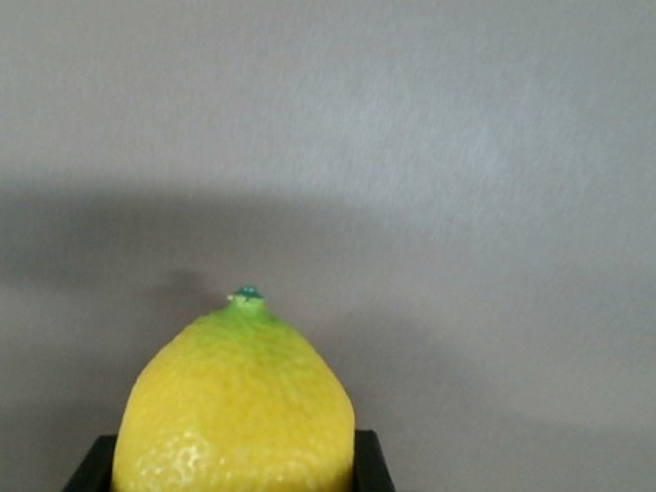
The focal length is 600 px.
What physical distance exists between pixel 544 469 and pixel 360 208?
4.34 inches

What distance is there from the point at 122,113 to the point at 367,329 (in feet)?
0.355

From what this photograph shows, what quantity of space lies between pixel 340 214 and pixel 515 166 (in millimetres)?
59

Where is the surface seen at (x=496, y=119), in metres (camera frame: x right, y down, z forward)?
(0.054, -0.041, 0.197)

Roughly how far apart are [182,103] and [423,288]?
100 millimetres

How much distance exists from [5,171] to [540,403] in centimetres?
19.6

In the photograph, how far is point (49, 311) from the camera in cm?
19.4

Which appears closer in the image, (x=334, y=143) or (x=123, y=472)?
(x=123, y=472)

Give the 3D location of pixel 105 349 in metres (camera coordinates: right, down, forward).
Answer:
(-0.076, 0.035, 0.196)

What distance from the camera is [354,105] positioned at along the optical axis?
7.62 inches

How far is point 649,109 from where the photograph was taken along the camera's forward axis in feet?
0.657

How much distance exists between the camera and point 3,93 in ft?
0.608

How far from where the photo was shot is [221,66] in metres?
0.190

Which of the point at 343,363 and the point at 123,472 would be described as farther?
the point at 343,363

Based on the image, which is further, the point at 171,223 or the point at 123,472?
the point at 171,223

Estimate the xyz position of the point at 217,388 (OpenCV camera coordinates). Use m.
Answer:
(-0.024, 0.031, 0.129)

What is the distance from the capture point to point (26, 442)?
0.648 ft

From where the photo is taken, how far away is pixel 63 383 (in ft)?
0.644

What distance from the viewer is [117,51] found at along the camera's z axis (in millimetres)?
187

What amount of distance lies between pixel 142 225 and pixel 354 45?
0.297 feet

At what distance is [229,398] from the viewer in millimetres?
127
